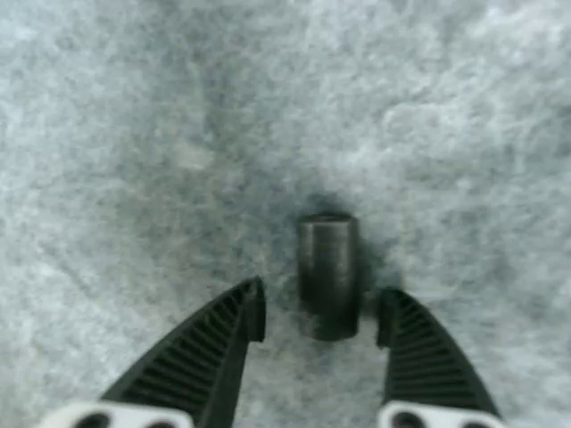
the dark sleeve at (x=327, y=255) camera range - 11.5 centimeters
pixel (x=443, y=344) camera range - 9.5 centimeters
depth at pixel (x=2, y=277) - 16.8 centimeters
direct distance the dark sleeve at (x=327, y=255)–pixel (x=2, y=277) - 14.3 centimeters
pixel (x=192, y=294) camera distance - 14.4 centimeters
